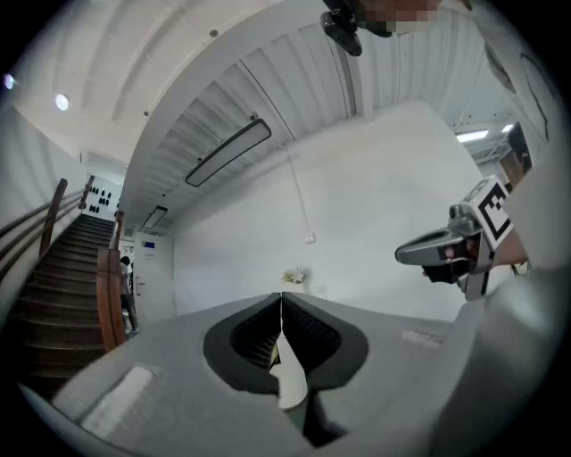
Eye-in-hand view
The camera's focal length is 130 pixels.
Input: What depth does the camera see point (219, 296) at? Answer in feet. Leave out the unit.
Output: 5.3
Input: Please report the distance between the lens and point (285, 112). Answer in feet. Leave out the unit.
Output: 4.0
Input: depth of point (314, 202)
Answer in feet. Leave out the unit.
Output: 4.3
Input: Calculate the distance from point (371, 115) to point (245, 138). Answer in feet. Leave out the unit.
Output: 4.7
